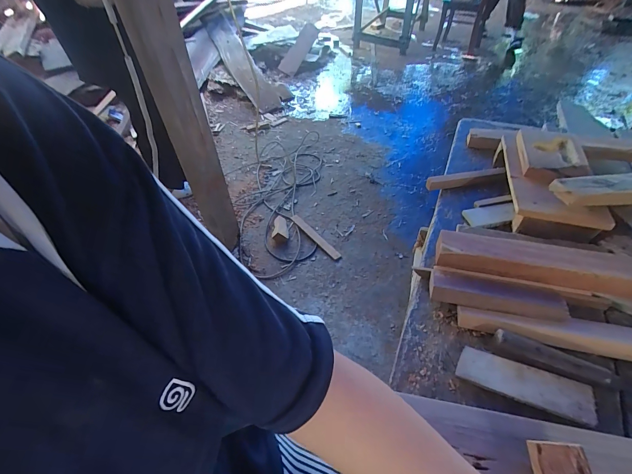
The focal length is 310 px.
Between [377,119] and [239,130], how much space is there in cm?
116.4

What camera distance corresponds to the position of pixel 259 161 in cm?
211.0

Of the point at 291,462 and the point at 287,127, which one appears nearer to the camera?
the point at 291,462

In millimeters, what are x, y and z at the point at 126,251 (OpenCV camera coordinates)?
(-97, 7, 161)

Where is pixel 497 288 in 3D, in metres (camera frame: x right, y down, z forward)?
(0.282, 0.081, 0.486)

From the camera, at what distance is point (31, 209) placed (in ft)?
0.433

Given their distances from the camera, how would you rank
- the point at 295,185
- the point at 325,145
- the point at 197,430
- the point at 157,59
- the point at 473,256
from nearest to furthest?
the point at 197,430
the point at 473,256
the point at 157,59
the point at 295,185
the point at 325,145

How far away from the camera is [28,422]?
128mm

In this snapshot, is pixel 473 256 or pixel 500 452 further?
pixel 473 256

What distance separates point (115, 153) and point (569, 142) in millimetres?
838

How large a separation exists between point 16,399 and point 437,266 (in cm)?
51.8

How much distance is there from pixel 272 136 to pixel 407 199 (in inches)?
46.43

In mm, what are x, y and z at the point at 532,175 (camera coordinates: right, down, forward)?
(418, -118, 605)

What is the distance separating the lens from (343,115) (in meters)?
2.669

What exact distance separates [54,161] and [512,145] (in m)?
0.824

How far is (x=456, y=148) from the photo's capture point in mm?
806

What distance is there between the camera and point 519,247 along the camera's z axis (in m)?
0.502

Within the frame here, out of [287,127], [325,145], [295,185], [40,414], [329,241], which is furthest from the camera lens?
[287,127]

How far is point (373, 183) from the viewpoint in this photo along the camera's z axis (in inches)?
75.93

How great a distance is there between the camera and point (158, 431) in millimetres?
176

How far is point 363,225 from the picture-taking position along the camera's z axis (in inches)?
64.81

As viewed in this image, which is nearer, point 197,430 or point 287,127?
point 197,430

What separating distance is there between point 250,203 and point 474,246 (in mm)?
1468
